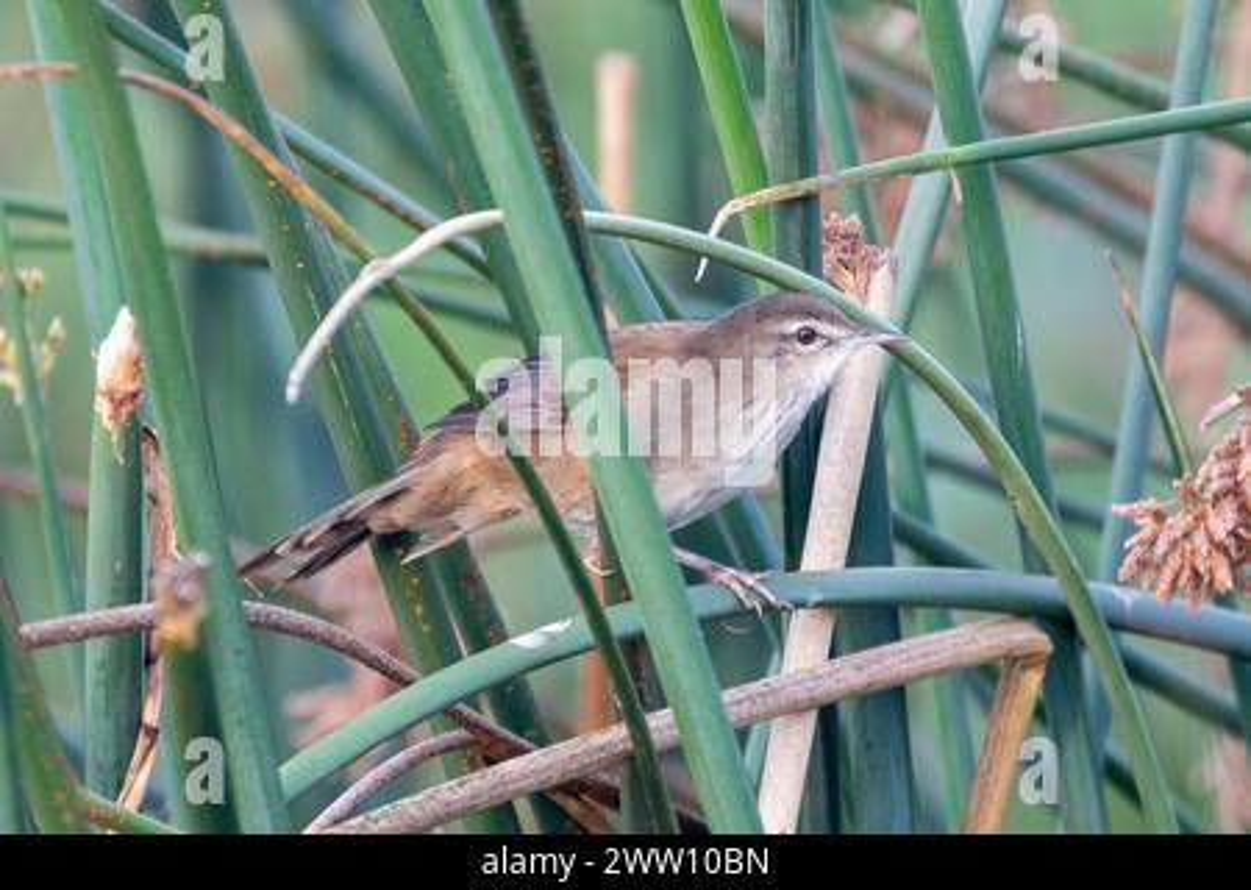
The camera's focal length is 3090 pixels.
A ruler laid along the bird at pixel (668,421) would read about 18 cm.
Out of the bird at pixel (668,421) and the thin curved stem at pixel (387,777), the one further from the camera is the bird.
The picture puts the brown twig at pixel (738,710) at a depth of 67 cm.
